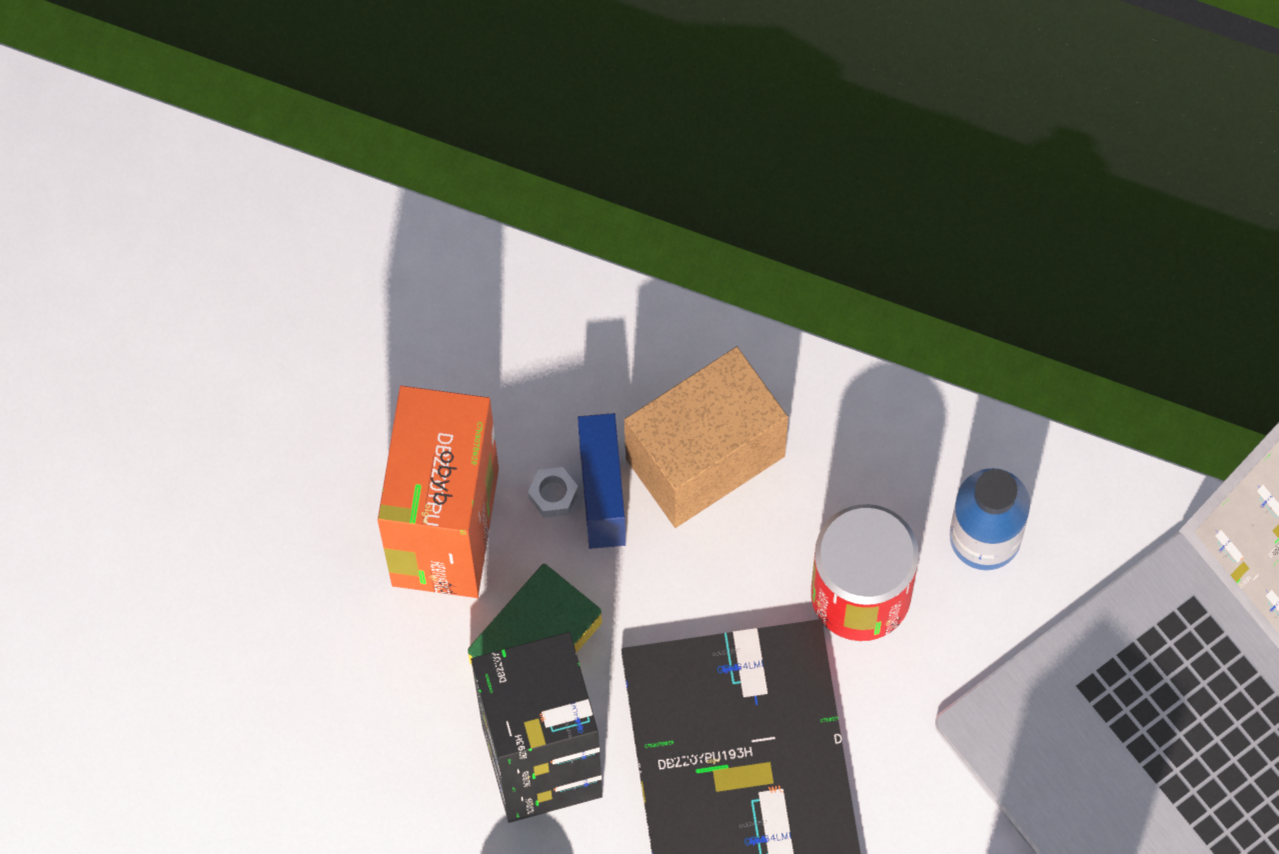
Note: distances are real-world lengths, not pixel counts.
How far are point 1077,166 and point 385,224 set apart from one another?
1.974 feet

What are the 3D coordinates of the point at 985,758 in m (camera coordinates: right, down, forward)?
(0.250, 0.239, 3.277)

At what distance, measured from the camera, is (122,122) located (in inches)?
135.66

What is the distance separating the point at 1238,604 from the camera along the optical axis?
3311 mm

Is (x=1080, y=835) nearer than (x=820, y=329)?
Yes

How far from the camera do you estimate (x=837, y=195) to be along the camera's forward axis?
3.928 meters

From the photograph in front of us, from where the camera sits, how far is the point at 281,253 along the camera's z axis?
341.2 cm

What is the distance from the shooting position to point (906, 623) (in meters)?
3.321

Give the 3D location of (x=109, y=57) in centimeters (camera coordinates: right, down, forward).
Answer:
(-49.2, -34.2, 420.7)

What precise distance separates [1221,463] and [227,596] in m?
1.118

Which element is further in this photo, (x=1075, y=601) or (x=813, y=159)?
(x=813, y=159)

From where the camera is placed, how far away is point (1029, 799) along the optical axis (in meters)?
3.268

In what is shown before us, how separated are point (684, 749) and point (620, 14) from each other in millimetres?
730

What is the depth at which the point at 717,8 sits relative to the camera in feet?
11.940

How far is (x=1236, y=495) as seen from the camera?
10.766 feet

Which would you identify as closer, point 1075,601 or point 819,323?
point 1075,601

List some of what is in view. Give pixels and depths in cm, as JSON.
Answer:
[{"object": "can", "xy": [863, 572], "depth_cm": 321.9}, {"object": "bottle", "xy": [989, 519], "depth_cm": 324.3}]

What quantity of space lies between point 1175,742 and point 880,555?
262 millimetres
